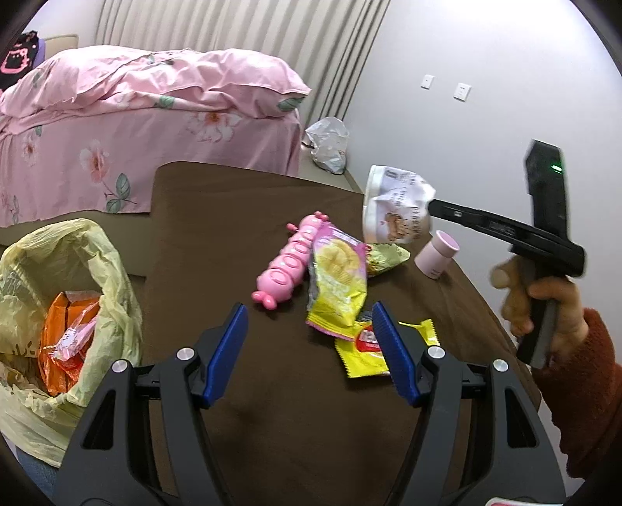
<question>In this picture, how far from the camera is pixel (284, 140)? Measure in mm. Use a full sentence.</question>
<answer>Pixel (284, 140) has a depth from the camera of 470 mm.</answer>
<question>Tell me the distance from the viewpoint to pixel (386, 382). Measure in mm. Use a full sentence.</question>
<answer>In camera coordinates, pixel (386, 382) has a depth of 181 mm.</answer>
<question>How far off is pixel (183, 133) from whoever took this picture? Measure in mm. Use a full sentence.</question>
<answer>The distance between the lens and pixel (183, 133) is 392 mm.</answer>
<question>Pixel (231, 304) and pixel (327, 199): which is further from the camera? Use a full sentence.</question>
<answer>Of the pair pixel (231, 304) and pixel (327, 199), the one farther out is pixel (327, 199).</answer>
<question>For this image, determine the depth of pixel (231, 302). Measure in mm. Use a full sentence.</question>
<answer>The camera sees pixel (231, 302) at a depth of 190 mm.</answer>
